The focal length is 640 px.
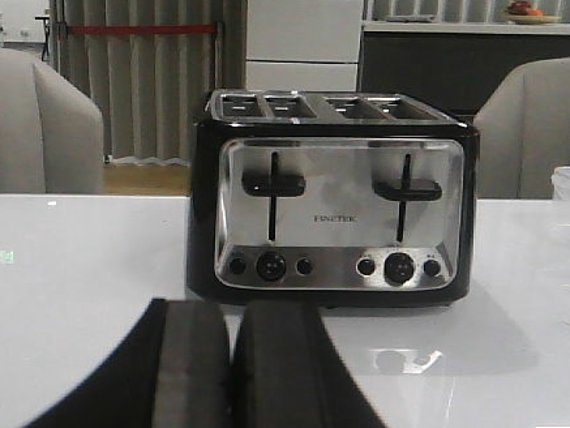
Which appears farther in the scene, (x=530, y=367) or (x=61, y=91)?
(x=61, y=91)

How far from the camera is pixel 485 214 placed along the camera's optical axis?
91.5cm

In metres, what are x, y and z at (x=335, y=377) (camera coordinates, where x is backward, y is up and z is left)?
(-0.095, -0.024, -0.007)

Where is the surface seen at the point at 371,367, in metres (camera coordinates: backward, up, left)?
(-0.516, -0.121, -0.067)

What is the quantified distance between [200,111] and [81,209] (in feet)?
1.001

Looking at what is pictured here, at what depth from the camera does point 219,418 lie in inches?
3.34

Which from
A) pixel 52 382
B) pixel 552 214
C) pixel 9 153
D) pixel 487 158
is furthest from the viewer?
pixel 487 158

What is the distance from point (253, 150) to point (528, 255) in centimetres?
39.9

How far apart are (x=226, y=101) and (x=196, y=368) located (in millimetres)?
632

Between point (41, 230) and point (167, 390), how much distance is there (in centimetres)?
74.0

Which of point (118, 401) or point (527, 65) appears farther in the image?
point (527, 65)

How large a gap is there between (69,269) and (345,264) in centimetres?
29.4

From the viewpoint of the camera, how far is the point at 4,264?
0.672 m

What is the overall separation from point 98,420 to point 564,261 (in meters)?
0.761

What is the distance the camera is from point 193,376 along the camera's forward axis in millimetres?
93

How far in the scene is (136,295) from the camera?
613 millimetres

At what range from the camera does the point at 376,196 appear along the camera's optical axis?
57.1 centimetres

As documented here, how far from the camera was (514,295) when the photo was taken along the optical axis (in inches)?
26.21

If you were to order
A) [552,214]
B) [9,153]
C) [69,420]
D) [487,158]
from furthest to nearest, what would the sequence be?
[487,158] > [9,153] > [552,214] > [69,420]

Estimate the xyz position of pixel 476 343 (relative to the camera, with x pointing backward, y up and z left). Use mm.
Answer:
(-563, -110, -162)

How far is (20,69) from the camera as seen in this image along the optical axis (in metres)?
1.562

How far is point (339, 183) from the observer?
22.22 inches

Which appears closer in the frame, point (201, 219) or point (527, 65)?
point (201, 219)
